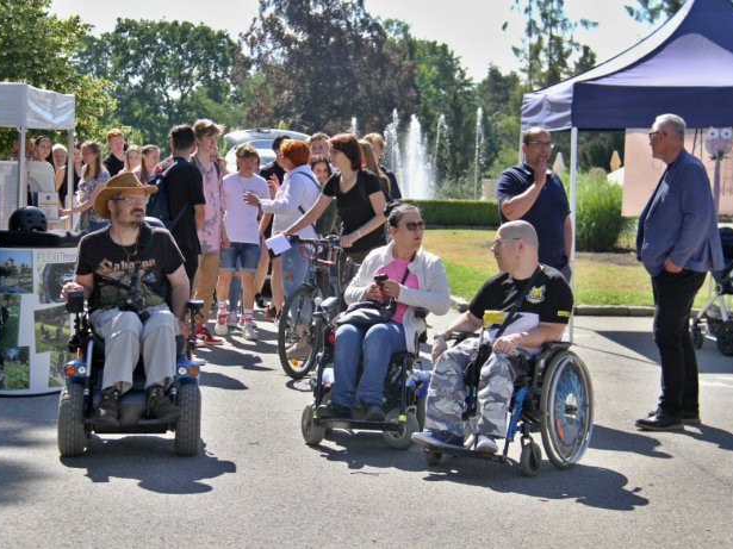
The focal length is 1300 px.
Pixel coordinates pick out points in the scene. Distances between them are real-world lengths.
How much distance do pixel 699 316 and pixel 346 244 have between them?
4.40 m

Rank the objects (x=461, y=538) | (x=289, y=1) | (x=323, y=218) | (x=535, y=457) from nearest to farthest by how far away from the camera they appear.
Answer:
1. (x=461, y=538)
2. (x=535, y=457)
3. (x=323, y=218)
4. (x=289, y=1)

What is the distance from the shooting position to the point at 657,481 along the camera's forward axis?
23.0ft

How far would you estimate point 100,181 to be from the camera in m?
15.8

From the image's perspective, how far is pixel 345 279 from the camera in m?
10.5

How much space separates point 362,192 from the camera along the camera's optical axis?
33.2 ft

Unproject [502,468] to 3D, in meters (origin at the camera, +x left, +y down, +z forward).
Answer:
(-0.76, 1.08, 7.23)

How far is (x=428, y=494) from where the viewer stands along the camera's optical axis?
21.5 feet

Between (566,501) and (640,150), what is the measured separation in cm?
997

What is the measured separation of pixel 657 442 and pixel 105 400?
349 centimetres

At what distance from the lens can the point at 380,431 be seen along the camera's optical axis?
329 inches

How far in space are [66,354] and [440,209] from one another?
30431mm

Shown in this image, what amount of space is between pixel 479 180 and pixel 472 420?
5676 cm

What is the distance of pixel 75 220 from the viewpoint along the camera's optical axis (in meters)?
18.7

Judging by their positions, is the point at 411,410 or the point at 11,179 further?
the point at 11,179

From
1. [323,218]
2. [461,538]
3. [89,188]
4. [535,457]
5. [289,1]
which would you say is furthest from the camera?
[289,1]

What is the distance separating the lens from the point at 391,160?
5835cm

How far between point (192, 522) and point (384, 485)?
125 cm

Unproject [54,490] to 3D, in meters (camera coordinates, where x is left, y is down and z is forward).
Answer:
(1.54, 1.07, 6.41)

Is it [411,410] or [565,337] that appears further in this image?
[565,337]

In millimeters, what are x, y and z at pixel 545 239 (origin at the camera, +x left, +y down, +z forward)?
(-1298, -251, 9435)

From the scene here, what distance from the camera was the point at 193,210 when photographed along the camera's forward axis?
10.9 m

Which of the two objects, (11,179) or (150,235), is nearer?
(150,235)
